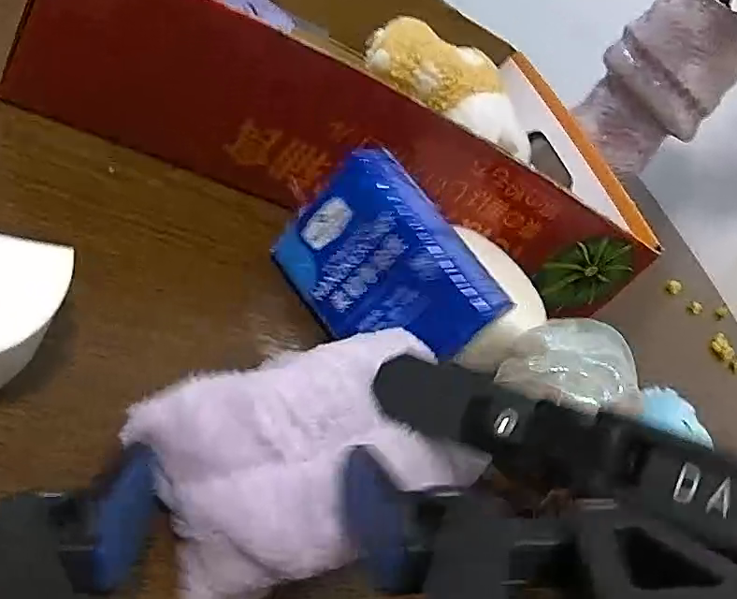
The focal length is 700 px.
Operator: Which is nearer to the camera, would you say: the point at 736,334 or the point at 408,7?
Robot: the point at 408,7
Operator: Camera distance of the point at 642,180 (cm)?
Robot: 93.4 centimetres
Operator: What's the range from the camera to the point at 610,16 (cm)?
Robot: 107.9 centimetres
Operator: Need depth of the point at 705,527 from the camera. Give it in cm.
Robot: 12.0 centimetres
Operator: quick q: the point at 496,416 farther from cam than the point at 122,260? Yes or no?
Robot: no
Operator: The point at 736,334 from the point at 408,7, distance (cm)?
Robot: 51.9 centimetres
